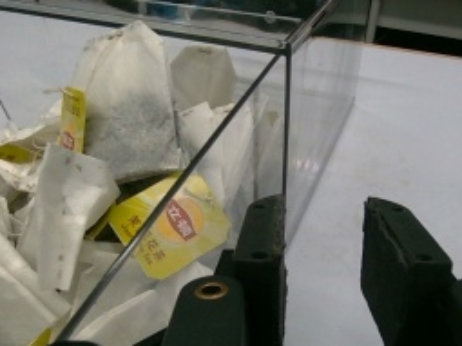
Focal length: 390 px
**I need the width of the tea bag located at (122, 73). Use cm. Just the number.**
2.9

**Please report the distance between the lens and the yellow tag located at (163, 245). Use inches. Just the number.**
3.7

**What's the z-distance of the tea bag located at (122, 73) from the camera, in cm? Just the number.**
13.7

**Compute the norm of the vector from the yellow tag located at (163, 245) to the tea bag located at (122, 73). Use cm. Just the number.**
7.8

